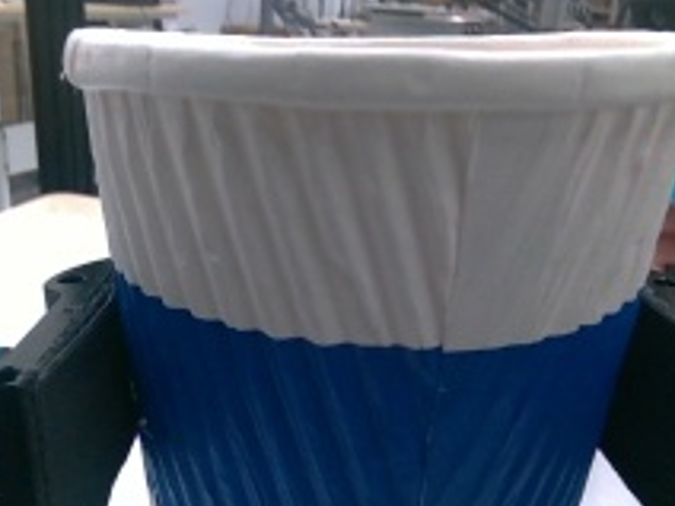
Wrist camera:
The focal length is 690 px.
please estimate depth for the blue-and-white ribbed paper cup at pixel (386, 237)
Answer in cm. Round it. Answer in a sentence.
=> In camera coordinates, the blue-and-white ribbed paper cup at pixel (386, 237) has a depth of 6 cm.
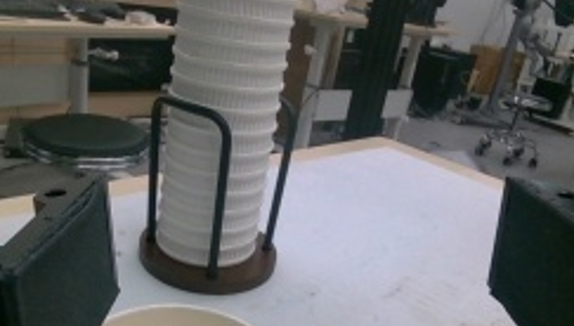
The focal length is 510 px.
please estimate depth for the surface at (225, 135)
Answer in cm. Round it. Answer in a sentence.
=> In camera coordinates, the surface at (225, 135) has a depth of 32 cm.
